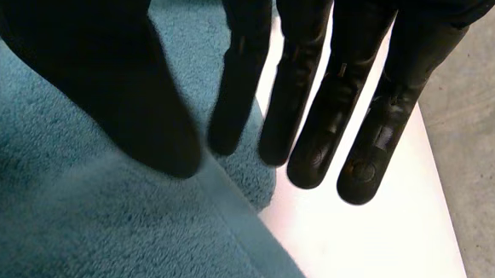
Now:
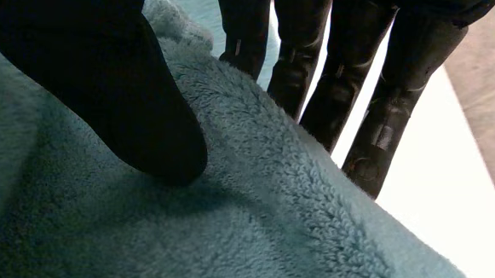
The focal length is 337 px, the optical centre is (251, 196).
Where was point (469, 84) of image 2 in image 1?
[434, 103]
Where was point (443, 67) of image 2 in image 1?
hidden
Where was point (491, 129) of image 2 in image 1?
[448, 147]
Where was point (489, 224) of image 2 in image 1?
[435, 235]
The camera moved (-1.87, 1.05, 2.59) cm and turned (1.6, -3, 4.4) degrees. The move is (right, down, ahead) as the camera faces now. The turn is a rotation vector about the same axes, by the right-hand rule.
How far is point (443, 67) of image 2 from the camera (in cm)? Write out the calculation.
In image 1: hidden, so can't triangulate
Depth by eye ≈ 53.7 cm
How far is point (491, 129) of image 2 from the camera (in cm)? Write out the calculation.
In image 1: (448, 147)
Lens distortion: small
With the camera's turn undone = (448, 147) rotated by (-1.6, 3, -4.4) degrees = (467, 139)
Shift in x = 467 - 491 = -24 px
Pixels from centre = 467 - 251 = 216 px
Depth = (focal length * move right - pixels from centre * move ahead) / shift = (337 * (-1.87) - 216 * 2.59) / (-24) = (-630.19 - 559.44) / (-24) = -1189.63 / (-24) = 49.6 cm
